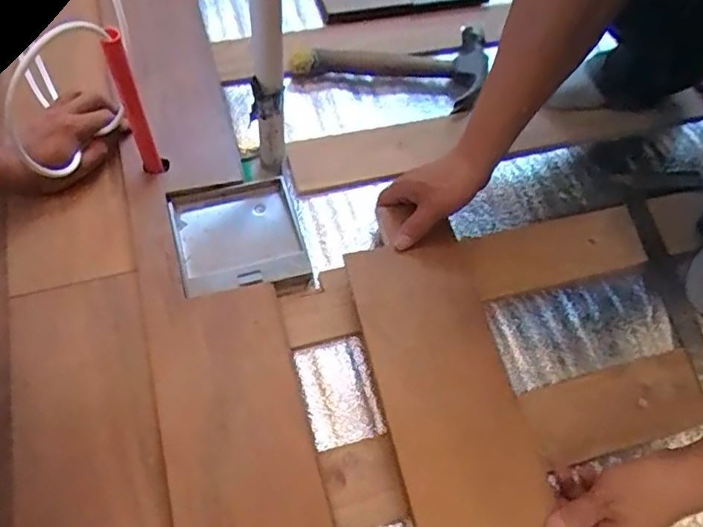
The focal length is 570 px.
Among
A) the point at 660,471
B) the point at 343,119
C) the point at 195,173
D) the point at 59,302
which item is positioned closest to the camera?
the point at 660,471

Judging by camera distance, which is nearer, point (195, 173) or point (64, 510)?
point (64, 510)

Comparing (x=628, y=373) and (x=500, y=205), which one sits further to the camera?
(x=500, y=205)

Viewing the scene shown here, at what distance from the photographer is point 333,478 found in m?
0.547

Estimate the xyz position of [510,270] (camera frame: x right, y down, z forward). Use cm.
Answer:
(20.7, 0.9, 74.8)

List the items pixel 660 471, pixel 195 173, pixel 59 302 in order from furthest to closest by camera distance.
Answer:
pixel 195 173, pixel 59 302, pixel 660 471

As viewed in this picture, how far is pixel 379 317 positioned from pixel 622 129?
1.510ft

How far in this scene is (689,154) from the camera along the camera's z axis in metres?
0.768

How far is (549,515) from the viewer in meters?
0.511

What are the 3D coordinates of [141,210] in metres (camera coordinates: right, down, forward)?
(-0.236, -0.060, 0.645)

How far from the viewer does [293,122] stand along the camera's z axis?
0.761m

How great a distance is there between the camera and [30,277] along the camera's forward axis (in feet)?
2.000

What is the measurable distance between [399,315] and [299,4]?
53.7 centimetres

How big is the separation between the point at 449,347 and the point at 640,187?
374mm

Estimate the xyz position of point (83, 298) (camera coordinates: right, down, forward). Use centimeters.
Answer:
(-27.5, 3.6, 59.0)

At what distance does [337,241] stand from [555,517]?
368mm

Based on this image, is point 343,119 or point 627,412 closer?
point 627,412

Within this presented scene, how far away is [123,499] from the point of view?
0.506 metres

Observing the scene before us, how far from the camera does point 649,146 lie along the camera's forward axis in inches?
31.14

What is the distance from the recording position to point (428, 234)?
24.86 inches

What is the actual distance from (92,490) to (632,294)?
1.964 ft

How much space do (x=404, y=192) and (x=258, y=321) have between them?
0.218 meters

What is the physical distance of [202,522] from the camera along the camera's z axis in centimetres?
49.5
